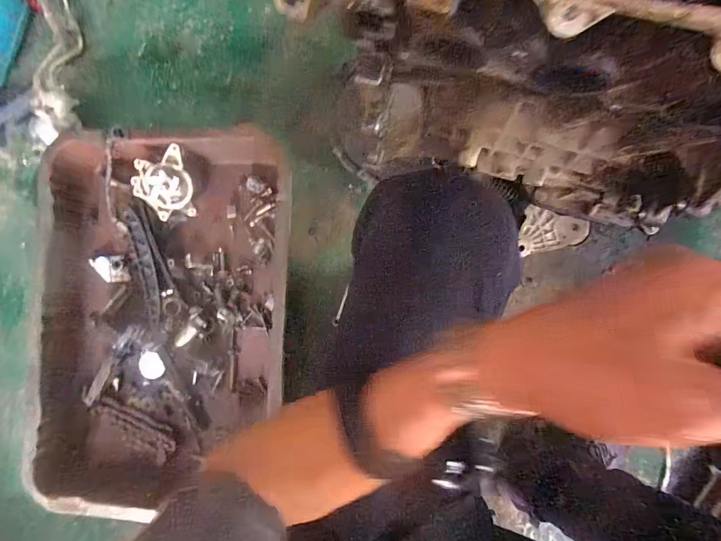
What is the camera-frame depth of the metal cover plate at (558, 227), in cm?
61.6
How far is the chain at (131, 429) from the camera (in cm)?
67.4
